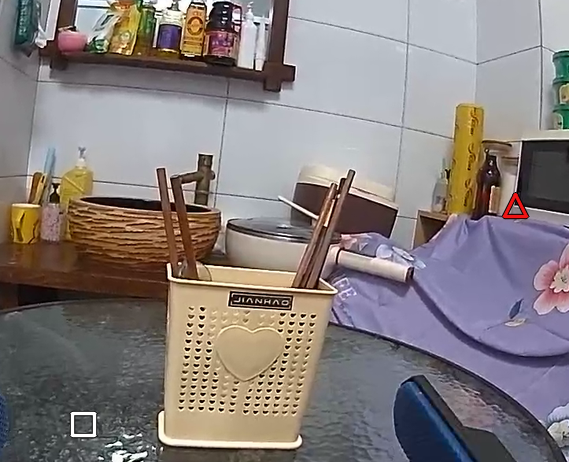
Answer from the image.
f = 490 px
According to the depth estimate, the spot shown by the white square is 16 in from the camera.
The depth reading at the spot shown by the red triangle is 51 in.
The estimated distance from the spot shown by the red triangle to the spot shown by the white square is 50 in.
